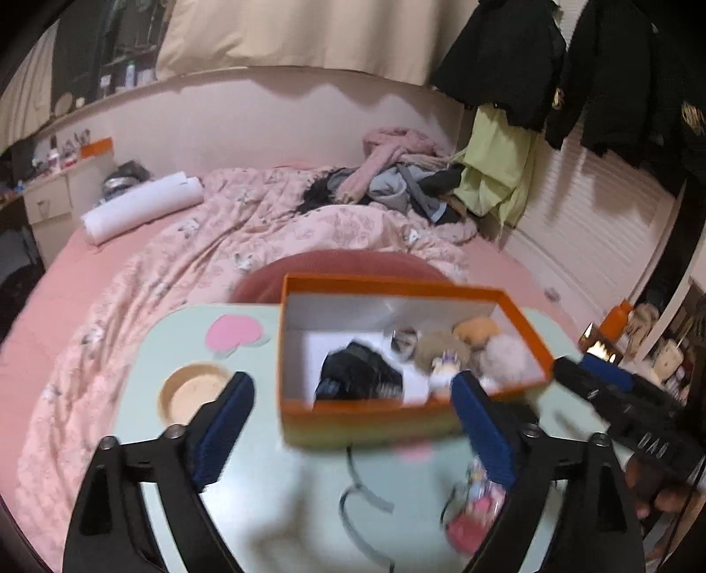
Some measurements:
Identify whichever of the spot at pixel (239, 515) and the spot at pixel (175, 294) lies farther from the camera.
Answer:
the spot at pixel (175, 294)
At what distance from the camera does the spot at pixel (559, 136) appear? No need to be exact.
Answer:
54 cm
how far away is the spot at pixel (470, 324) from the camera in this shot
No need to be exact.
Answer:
28 cm
